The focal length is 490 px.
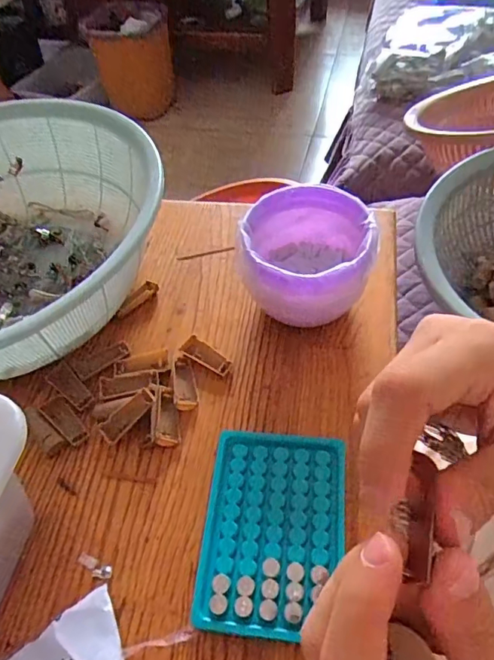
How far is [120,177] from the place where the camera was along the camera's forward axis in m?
0.51

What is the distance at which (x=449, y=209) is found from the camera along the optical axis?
51.9 centimetres

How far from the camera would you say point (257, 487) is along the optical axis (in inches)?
14.11

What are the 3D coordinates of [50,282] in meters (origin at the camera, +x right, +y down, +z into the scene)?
(-0.194, -0.047, 0.485)

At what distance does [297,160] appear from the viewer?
1.55 metres

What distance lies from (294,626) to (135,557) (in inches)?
4.63

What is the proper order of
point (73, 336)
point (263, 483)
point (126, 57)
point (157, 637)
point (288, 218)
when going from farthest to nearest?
point (126, 57) > point (288, 218) > point (73, 336) > point (263, 483) > point (157, 637)

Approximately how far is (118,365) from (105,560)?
157mm

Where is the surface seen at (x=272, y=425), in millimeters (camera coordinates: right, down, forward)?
(21, 76, 395)

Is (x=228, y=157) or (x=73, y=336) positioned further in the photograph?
(x=228, y=157)

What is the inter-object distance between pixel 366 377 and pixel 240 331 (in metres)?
0.12

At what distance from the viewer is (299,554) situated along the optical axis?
1.077 feet

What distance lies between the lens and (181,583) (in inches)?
13.11

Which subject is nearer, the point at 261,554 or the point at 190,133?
the point at 261,554

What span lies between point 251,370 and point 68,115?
0.32 metres

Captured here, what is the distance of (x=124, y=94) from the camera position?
1.52 metres

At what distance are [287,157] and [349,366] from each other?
4.195ft

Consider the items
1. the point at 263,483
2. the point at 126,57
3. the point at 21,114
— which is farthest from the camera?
the point at 126,57

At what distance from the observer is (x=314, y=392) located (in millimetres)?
411

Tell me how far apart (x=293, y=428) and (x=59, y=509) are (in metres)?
0.19

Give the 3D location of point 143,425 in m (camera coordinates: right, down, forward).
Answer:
(-0.084, 0.077, 0.397)

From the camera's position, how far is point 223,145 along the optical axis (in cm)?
150.7
